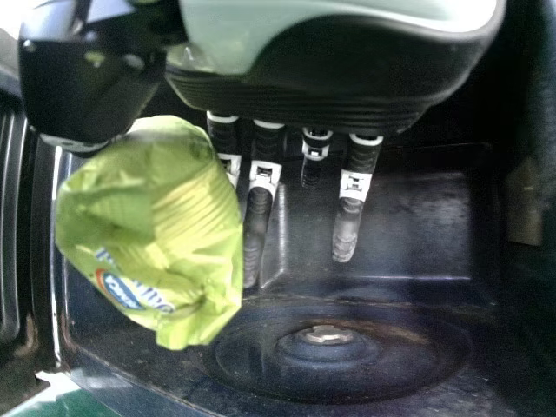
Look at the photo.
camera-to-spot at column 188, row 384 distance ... 159 millimeters
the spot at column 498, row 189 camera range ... 296 millimeters
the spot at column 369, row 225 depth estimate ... 390 millimeters
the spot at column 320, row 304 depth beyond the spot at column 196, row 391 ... 204 millimeters
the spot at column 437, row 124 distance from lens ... 309 millimeters
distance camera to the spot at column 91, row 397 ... 168 millimeters
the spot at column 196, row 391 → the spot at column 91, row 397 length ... 98 millimeters
